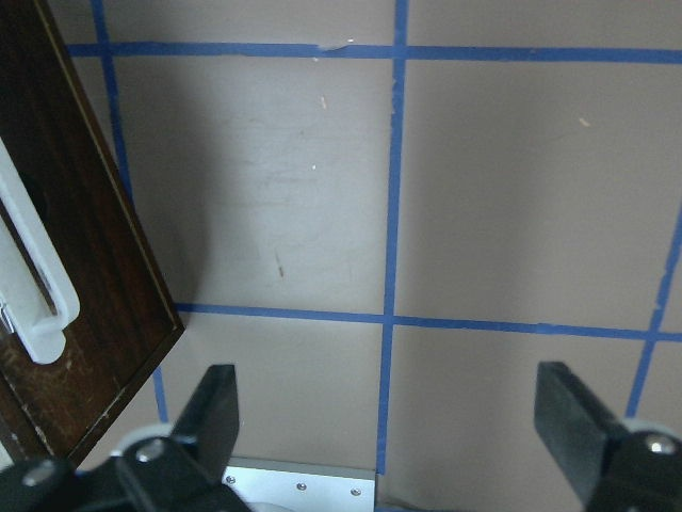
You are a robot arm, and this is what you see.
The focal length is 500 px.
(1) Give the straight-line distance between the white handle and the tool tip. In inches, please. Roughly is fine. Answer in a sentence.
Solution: The distance from the fingertips to the white handle is 10 inches.
